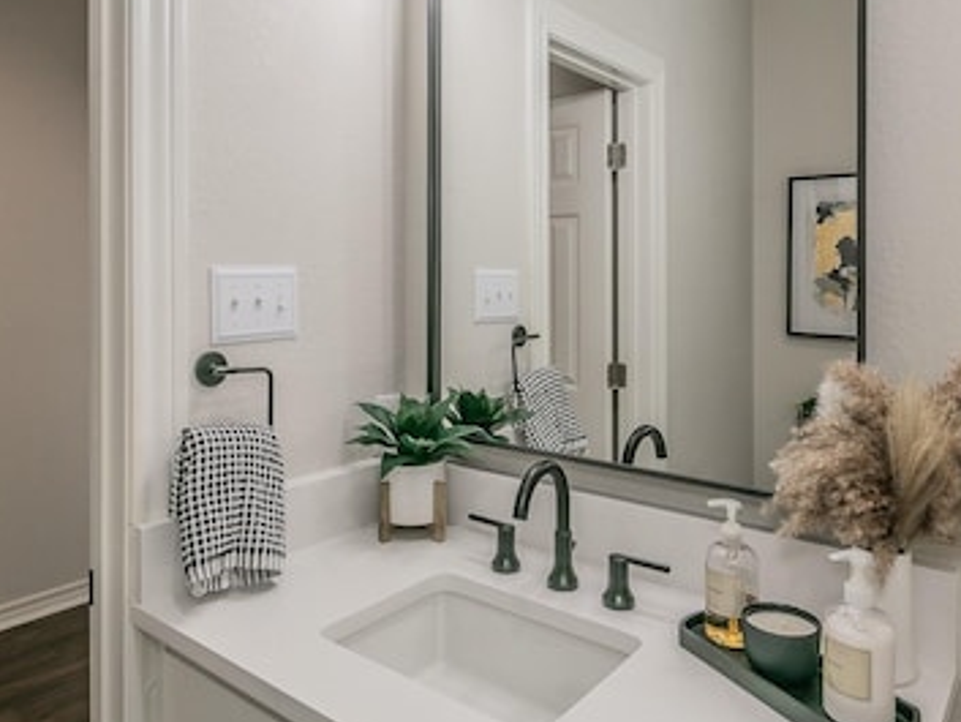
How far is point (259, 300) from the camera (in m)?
1.216
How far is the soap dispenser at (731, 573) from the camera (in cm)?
90.1
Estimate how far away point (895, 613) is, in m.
0.818
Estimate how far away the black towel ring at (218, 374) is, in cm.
114.9
